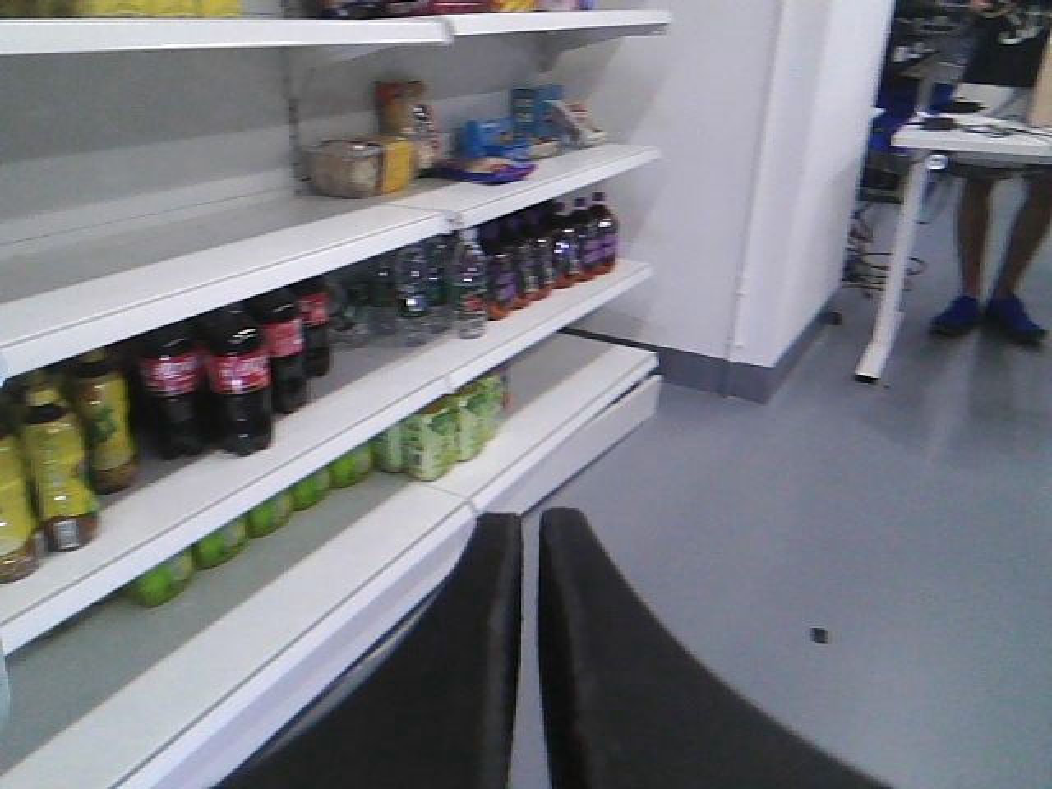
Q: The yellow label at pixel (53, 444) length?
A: around 0.4 feet
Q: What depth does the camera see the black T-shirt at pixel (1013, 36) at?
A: around 8.3 feet
